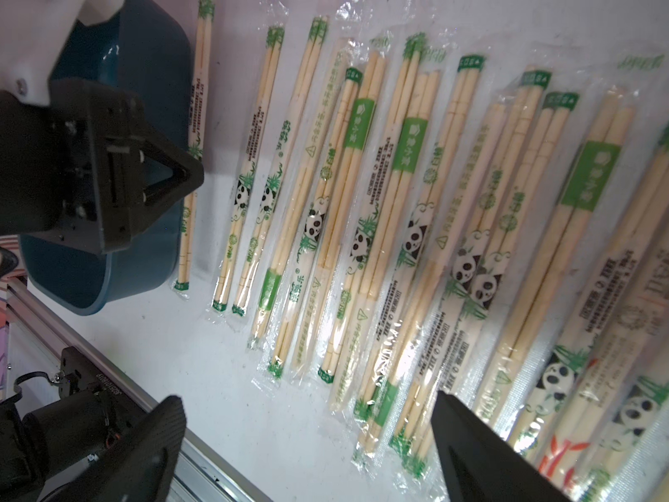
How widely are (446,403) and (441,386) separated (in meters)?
0.07

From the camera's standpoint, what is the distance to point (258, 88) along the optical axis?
0.21 m

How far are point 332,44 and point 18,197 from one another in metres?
0.18

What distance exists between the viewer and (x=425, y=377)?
0.17m

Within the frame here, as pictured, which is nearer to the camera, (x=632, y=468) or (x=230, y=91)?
(x=632, y=468)

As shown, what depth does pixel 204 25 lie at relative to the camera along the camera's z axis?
20.3 cm

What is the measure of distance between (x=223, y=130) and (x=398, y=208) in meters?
0.15

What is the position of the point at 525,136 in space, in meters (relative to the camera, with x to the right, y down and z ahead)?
(0.093, -0.052, 0.146)

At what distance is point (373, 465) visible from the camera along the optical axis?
18.3cm

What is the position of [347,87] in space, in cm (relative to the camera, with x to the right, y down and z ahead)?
(0.7, -9.5, 17.6)

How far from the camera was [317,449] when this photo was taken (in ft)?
0.66

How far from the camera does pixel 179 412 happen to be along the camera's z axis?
3.12 inches

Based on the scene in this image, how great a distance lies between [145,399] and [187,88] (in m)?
0.28

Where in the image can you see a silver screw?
(21,83)

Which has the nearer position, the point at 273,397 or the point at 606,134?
the point at 606,134

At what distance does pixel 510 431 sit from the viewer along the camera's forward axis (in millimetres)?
151

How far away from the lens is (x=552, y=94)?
0.14 m

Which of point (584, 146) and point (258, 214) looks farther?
point (258, 214)
